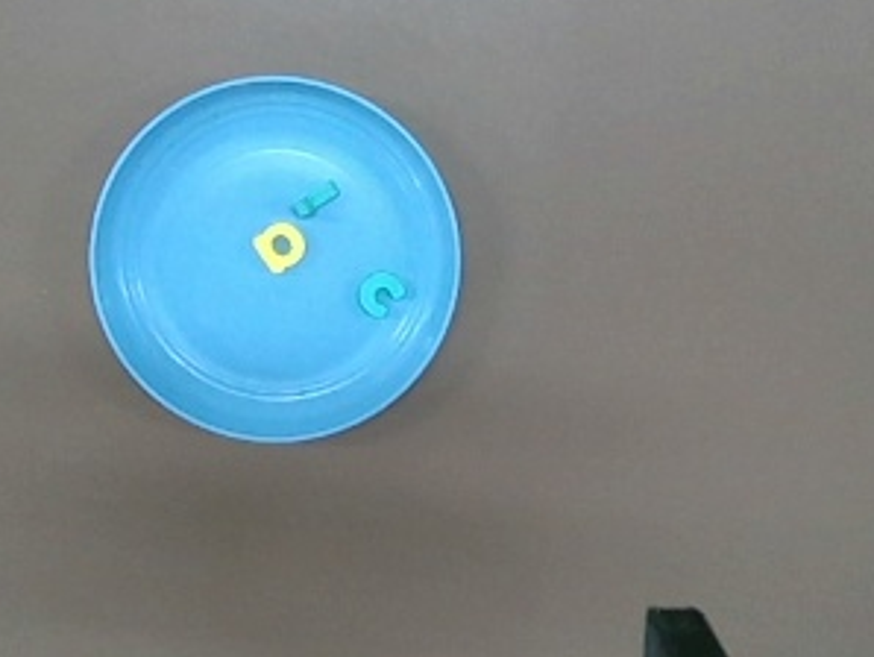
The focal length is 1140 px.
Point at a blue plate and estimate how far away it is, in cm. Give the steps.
Position in the image: (195, 344)
Edges: (144, 128), (405, 389)
Size in the image = √((405 − 144)² + (389 − 128)²) = 369 px
True size ≈ 19.9 cm
Distance from the camera = focal length × true size ÷ size in the image = 1140 × 19.9 ÷ 369 = 61.5 cm
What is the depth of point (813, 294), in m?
0.644
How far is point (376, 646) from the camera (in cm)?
65.5
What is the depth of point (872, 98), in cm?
63.4
